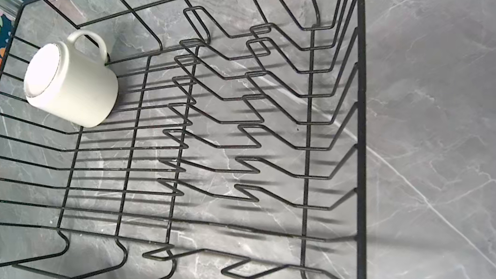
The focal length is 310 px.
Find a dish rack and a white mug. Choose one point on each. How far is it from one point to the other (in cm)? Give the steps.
Dish rack: pixel (184, 216), depth ≈ 35.9 cm
White mug: pixel (70, 83), depth ≈ 37.4 cm
Difference in the image plane ≈ 20.2 cm
Depth difference = 37.4 - 35.9 = 1.5 cm
Straight-line distance = √(difference in the image plane² + depth difference²) = √(20.2² + 1.5²) = 20.3 cm
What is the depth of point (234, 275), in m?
0.31
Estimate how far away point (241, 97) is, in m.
0.36
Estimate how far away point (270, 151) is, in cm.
33.3
